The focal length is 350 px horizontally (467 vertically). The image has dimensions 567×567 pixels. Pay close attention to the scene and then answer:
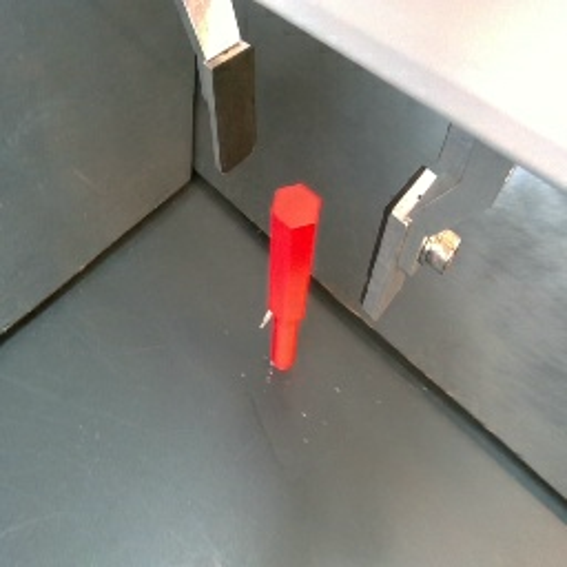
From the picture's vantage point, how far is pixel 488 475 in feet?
0.67

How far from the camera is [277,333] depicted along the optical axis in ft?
0.67

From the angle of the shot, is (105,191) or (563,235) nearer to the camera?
(563,235)

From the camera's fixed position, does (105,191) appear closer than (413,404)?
No

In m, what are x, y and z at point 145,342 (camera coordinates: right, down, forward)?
(-0.088, 0.028, 0.232)

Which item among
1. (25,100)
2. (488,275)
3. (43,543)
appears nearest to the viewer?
(43,543)

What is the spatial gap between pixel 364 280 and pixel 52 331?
213 mm

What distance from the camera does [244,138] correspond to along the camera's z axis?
0.556 ft

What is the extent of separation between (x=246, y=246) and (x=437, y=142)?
0.478 ft

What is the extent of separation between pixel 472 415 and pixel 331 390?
0.282 feet

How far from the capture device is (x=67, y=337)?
0.23 metres

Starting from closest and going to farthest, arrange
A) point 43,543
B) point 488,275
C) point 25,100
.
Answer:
point 43,543 < point 488,275 < point 25,100

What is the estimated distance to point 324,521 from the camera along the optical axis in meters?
0.19

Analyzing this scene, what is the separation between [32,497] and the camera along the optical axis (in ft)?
0.60

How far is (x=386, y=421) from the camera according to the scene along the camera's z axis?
21.5cm

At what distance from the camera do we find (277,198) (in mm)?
155

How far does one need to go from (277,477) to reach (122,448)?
90 millimetres

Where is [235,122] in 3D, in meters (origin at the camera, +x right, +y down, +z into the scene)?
(-0.019, -0.057, 0.161)

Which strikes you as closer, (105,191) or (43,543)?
(43,543)

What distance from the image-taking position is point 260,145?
0.28 meters

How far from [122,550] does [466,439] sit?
201mm

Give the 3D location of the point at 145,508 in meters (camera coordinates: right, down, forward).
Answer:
(-0.071, 0.090, 0.185)

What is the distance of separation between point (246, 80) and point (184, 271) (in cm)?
13.7
